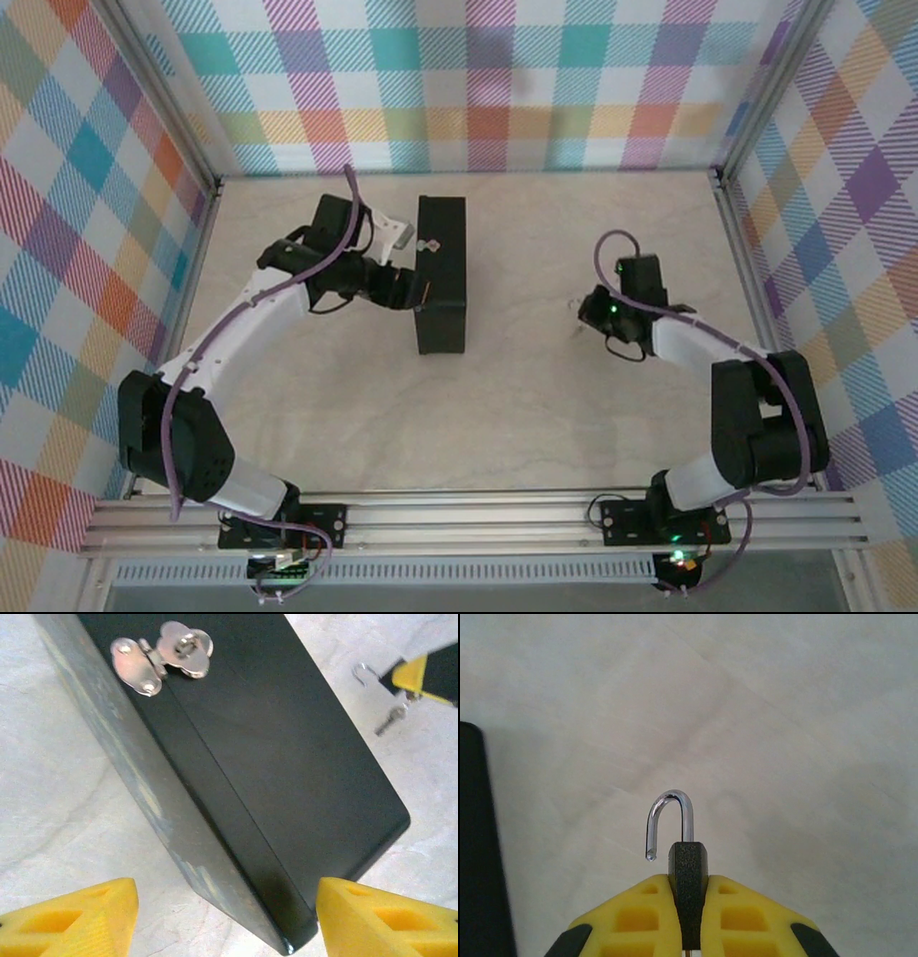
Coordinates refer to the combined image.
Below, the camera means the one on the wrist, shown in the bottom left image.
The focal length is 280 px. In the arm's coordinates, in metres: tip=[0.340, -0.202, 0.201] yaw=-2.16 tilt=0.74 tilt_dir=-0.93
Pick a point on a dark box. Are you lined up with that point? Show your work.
Dark box: at (286, 778)
Where the gripper would land, going straight down: (168, 868)
Gap right in the image ≈ 0.025 m
Gap up in the image ≈ 0.041 m
Image right, in the arm's axes = (cos(yaw), sin(yaw)) = (cos(-2.16), sin(-2.16)) = (-0.556, -0.831)
Image up, in the arm's axes = (-sin(yaw), cos(yaw)) = (0.831, -0.556)
Move = gap right * image right + gap up * image up = 0.025 * (-0.556, -0.831) + 0.041 * (0.831, -0.556) = (0.020, -0.044) m
New position = tip + move = (0.340, -0.202) + (0.020, -0.044) = (0.360, -0.246) m
Distance to move = sqrt(0.020^2 + (-0.044)^2) = 0.048 m
Lined up (within 0.02 m)? 0.048 >= 0.02, so no
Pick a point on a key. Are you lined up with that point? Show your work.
Key: at (390, 721)
Where the gripper would land, going straight down: (168, 868)
Gap right in the image ≈ 0.285 m
Gap up in the image ≈ 0.183 m
Image right, in the arm's axes = (cos(yaw), sin(yaw)) = (cos(-2.16), sin(-2.16)) = (-0.556, -0.831)
Image up, in the arm's axes = (-sin(yaw), cos(yaw)) = (0.831, -0.556)
Move = gap right * image right + gap up * image up = 0.285 * (-0.556, -0.831) + 0.183 * (0.831, -0.556) = (-0.006, -0.339) m
New position = tip + move = (0.340, -0.202) + (-0.006, -0.339) = (0.334, -0.541) m
Distance to move = sqrt((-0.006)^2 + (-0.339)^2) = 0.339 m
Lined up (within 0.02 m)? 0.339 >= 0.02, so no
